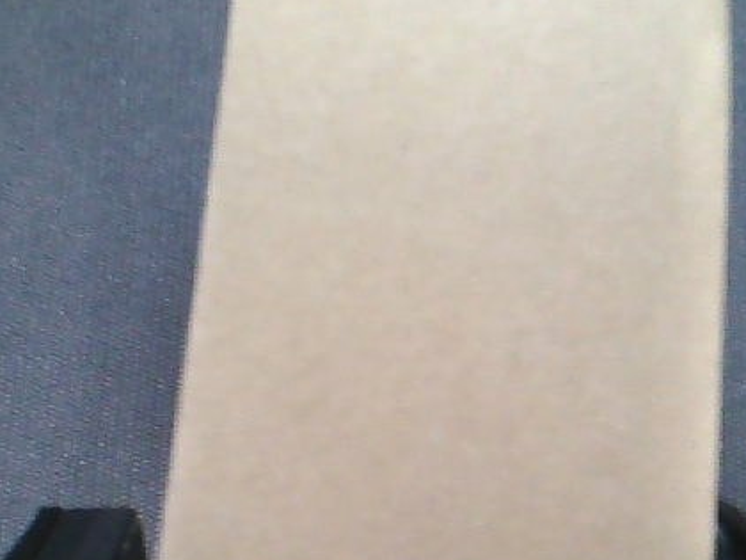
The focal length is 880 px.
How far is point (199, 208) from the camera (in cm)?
23.7
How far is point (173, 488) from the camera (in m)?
0.07
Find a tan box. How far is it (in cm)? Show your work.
Location: (457, 354)
Opposite edges: (188, 344), (719, 361)
Apparent size = √((719 − 188)² + (361 − 344)²) = 531 px
Physical size ≈ 4.5 cm
Distance from the camera = focal length × physical size ÷ apparent size = 880 × 4.5 ÷ 531 = 7.5 cm
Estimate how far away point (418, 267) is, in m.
0.08
